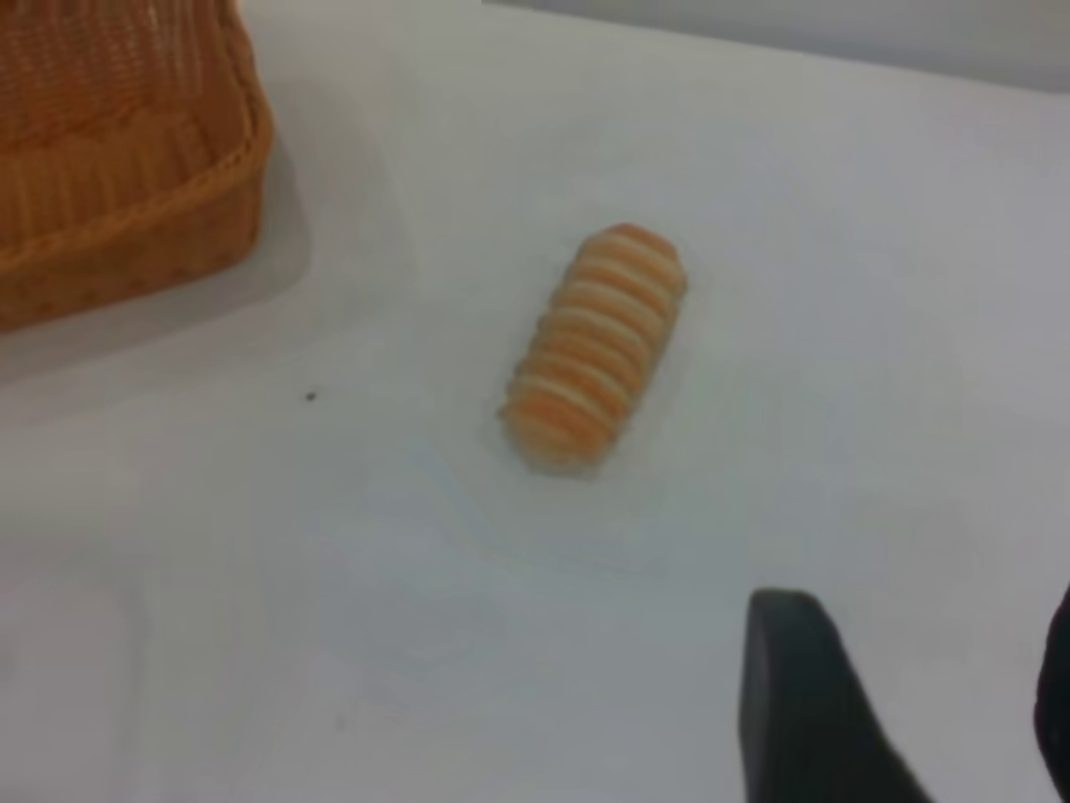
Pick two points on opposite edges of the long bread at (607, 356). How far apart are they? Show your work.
Real size ≈ 6.2 cm
Endpoints: (539, 323), (650, 377)
Size in pixels = √((650 - 539)² + (377 - 323)²) = 123 px
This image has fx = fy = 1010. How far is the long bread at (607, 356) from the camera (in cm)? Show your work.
Depth = focal length · real size / size in pixels = 1010 · 6.2 / 123 = 50.9 cm
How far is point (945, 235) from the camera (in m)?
0.59
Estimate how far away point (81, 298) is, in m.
0.54
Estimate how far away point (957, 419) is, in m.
0.52
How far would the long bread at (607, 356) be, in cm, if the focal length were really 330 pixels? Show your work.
Depth = focal length · real size / size in pixels = 330 · 6.2 / 123 = 16.6 cm
